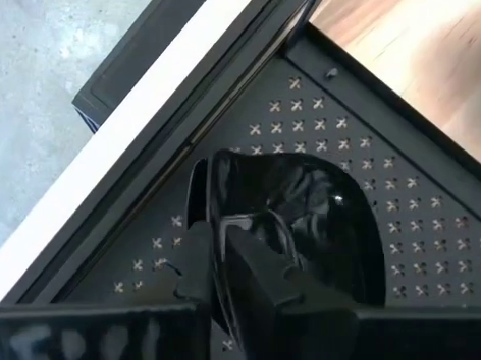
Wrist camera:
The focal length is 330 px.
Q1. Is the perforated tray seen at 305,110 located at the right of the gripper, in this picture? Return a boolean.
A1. true

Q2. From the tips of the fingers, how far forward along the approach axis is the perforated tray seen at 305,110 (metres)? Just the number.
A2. 0.076

